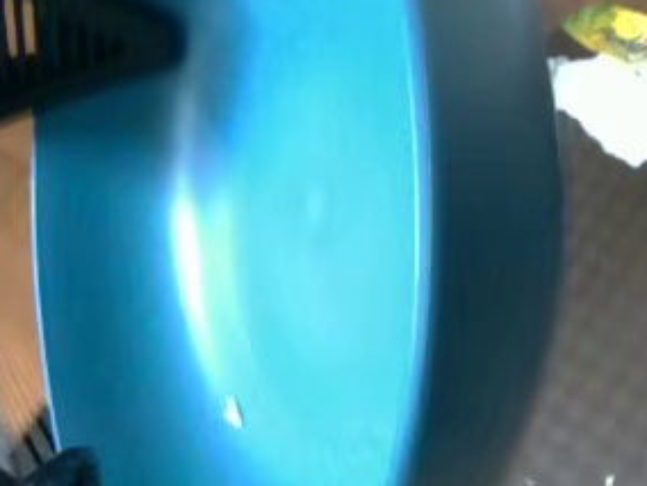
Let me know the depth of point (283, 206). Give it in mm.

It's 201 mm away.

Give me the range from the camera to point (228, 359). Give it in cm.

Point (228, 359) sits about 21.8 cm away.

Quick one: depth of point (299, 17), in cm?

Roughly 18.4 cm from the viewpoint.

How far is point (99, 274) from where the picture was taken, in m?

Close to 0.239 m.

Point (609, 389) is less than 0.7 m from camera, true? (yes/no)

yes

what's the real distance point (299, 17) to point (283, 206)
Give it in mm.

It comes to 49 mm.

